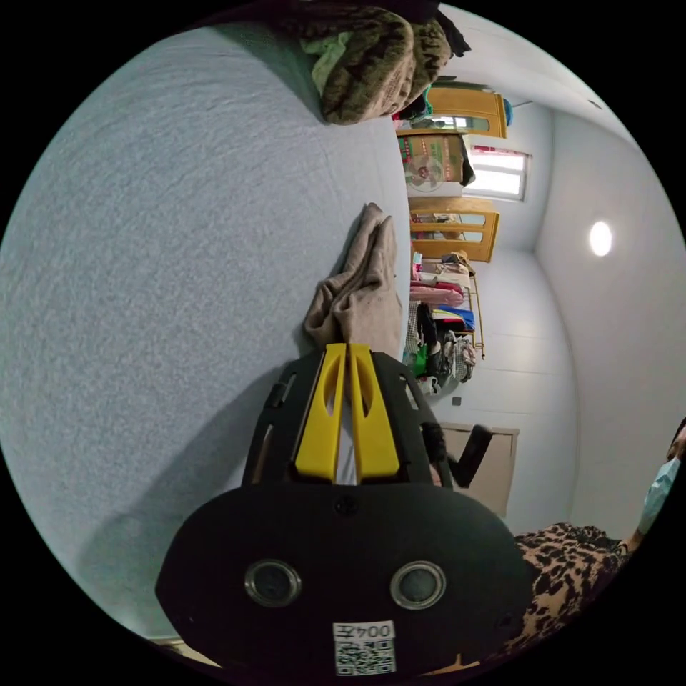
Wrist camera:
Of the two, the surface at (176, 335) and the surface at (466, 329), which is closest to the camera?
the surface at (176, 335)
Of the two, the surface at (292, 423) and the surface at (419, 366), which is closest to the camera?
the surface at (292, 423)
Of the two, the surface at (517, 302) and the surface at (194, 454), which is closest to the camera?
the surface at (194, 454)
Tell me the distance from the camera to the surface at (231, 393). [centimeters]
approximately 10.6 cm
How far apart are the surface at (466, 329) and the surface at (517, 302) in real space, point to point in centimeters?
approximately 132.2 cm
